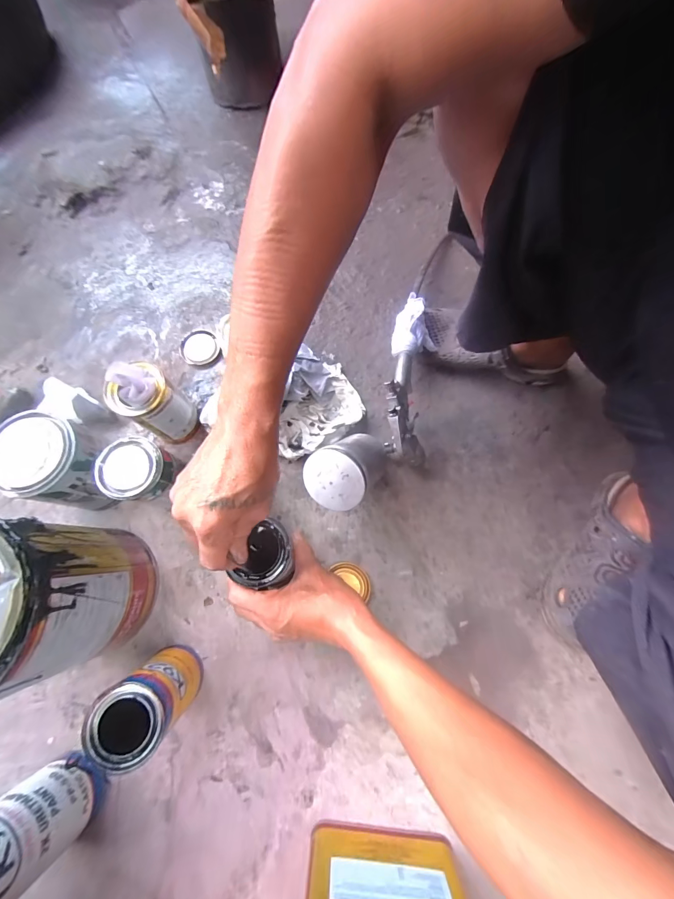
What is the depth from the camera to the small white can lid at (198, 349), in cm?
58.4
